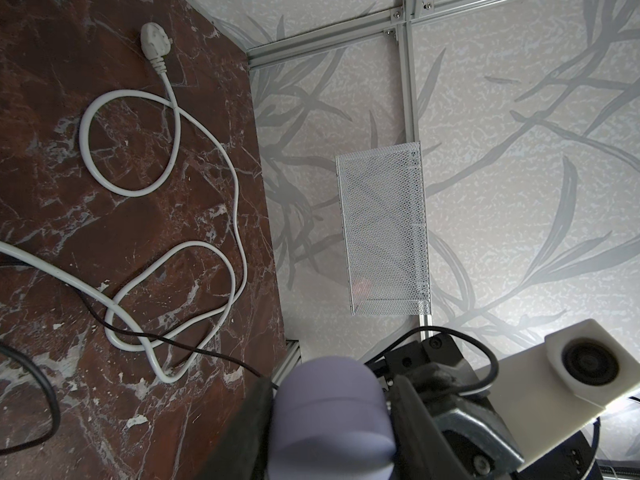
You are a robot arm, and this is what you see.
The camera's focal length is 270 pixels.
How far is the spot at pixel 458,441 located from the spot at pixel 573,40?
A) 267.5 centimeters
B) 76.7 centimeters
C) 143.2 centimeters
B
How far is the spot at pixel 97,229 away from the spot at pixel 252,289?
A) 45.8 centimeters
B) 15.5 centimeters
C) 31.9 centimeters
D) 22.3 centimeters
C
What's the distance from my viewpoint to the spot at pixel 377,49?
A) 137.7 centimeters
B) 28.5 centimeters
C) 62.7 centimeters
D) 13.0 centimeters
C
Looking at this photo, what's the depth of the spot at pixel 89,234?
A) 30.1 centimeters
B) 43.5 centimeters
A
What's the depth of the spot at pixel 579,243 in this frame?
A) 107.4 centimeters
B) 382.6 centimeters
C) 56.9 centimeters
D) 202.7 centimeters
C
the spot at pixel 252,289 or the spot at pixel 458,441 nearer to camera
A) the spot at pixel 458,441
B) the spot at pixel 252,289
A
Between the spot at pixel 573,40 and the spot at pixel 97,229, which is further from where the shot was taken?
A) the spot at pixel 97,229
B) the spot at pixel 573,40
B
